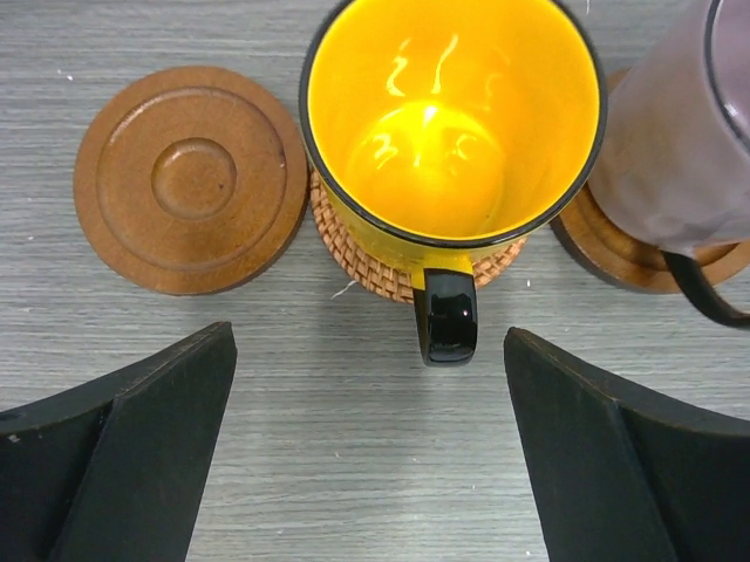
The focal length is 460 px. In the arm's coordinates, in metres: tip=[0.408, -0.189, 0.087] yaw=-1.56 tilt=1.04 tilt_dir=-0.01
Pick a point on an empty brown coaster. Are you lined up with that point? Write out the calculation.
Empty brown coaster: pixel (191, 176)
Spot straight below the gripper: (365, 341)
Gap right in the picture ~ -0.084 m
Gap up in the picture ~ 0.077 m
Picture right, in the arm's axes = (cos(yaw), sin(yaw)) = (cos(-1.56), sin(-1.56)) = (0.011, -1.000)
Picture up, in the arm's axes = (-sin(yaw), cos(yaw)) = (1.000, 0.011)
Move = gap right * picture right + gap up * picture up = -0.084 * (0.011, -1.000) + 0.077 * (1.000, 0.011) = (0.076, 0.085) m
Goal = tip + move = (0.408, -0.189) + (0.076, 0.085) = (0.484, -0.104) m
Distance to move = sqrt(0.076**2 + 0.085**2) = 0.114 m
Lined up (within 0.02 m)? 0.114 >= 0.02, so no
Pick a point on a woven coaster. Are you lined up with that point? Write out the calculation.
Woven coaster: pixel (358, 266)
Spot straight below the gripper: (365, 341)
Gap right in the picture ~ -0.005 m
Gap up in the picture ~ 0.034 m
Picture right, in the arm's axes = (cos(yaw), sin(yaw)) = (cos(-1.56), sin(-1.56)) = (0.011, -1.000)
Picture up, in the arm's axes = (-sin(yaw), cos(yaw)) = (1.000, 0.011)
Move = gap right * picture right + gap up * picture up = -0.005 * (0.011, -1.000) + 0.034 * (1.000, 0.011) = (0.034, 0.005) m
Goal = tip + move = (0.408, -0.189) + (0.034, 0.005) = (0.442, -0.184) m
Distance to move = sqrt(0.034**2 + 0.005**2) = 0.034 m
Lined up (within 0.02 m)? 0.034 >= 0.02, so no
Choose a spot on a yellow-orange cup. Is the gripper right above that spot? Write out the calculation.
Yellow-orange cup: pixel (451, 118)
Spot straight below the gripper: (365, 341)
Gap right in the picture ~ 0.035 m
Gap up in the picture ~ 0.094 m
Picture right, in the arm's axes = (cos(yaw), sin(yaw)) = (cos(-1.56), sin(-1.56)) = (0.011, -1.000)
Picture up, in the arm's axes = (-sin(yaw), cos(yaw)) = (1.000, 0.011)
Move = gap right * picture right + gap up * picture up = 0.035 * (0.011, -1.000) + 0.094 * (1.000, 0.011) = (0.094, -0.034) m
Goal = tip + move = (0.408, -0.189) + (0.094, -0.034) = (0.502, -0.223) m
Distance to move = sqrt(0.094**2 + (-0.034)**2) = 0.100 m
Lined up (within 0.02 m)? 0.100 >= 0.02, so no
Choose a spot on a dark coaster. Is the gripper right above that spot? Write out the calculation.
Dark coaster: pixel (609, 247)
Spot straight below the gripper: (365, 341)
Gap right in the picture ~ 0.110 m
Gap up in the picture ~ 0.043 m
Picture right, in the arm's axes = (cos(yaw), sin(yaw)) = (cos(-1.56), sin(-1.56)) = (0.011, -1.000)
Picture up, in the arm's axes = (-sin(yaw), cos(yaw)) = (1.000, 0.011)
Move = gap right * picture right + gap up * picture up = 0.110 * (0.011, -1.000) + 0.043 * (1.000, 0.011) = (0.044, -0.110) m
Goal = tip + move = (0.408, -0.189) + (0.044, -0.110) = (0.452, -0.299) m
Distance to move = sqrt(0.044**2 + (-0.110)**2) = 0.118 m
Lined up (within 0.02 m)? 0.118 >= 0.02, so no
